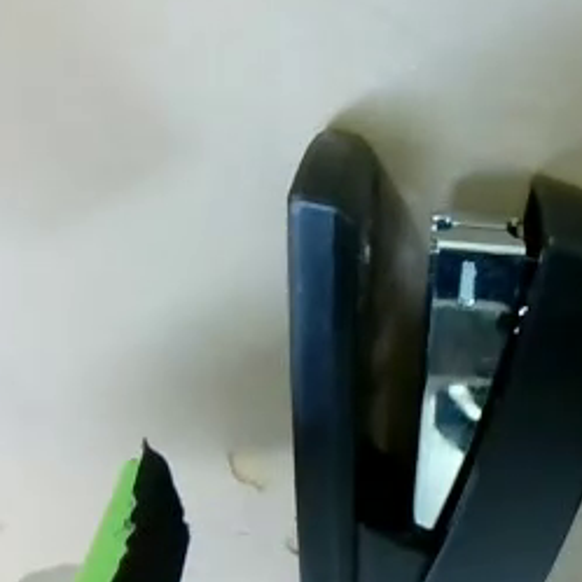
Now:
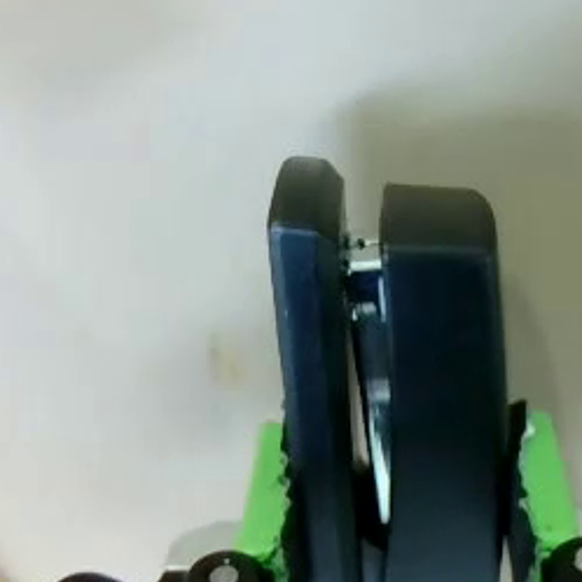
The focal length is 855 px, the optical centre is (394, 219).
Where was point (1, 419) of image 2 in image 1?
[22, 534]
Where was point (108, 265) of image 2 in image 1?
[115, 393]
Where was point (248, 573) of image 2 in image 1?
on the gripper
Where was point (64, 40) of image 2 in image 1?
[41, 163]
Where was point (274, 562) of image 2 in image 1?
on the gripper
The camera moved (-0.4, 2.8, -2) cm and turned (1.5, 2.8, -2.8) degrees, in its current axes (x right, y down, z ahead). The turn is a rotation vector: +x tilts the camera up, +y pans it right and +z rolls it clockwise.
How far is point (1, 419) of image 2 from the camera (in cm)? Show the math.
Match in image 1: (22, 534)
Lens distortion: too large to triangulate
Estimated depth ≈ 21.1 cm
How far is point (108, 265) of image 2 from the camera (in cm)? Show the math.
Match in image 1: (115, 393)
Lens distortion: too large to triangulate
Estimated depth ≈ 19.0 cm
